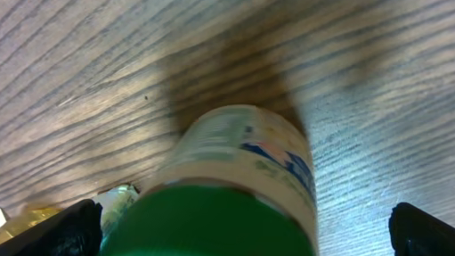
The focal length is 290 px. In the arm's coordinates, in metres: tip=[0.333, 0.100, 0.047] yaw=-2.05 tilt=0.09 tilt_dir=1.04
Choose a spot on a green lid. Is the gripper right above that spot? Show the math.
Green lid: pixel (195, 227)
Spot straight below the gripper: (263, 135)
Offset right in the picture: about -0.011 m
Offset up in the picture: about 0.018 m, after correcting for the viewing angle (in raw pixels, the point is below the landing spot)
Picture right, in the arm's axes = (cos(yaw), sin(yaw)) = (cos(-2.05), sin(-2.05)) = (-0.461, -0.887)
Picture up, in the arm's axes = (-sin(yaw), cos(yaw)) = (0.887, -0.461)
Move = offset right * picture right + offset up * picture up = -0.011 * (-0.461, -0.887) + 0.018 * (0.887, -0.461) = (0.021, 0.001) m
Target = tip + move = (0.333, 0.100) + (0.021, 0.001) = (0.354, 0.101) m
Length of the move = sqrt(0.021^2 + 0.001^2) = 0.021 m
Lined up (within 0.02 m)? 0.021 >= 0.02, so no
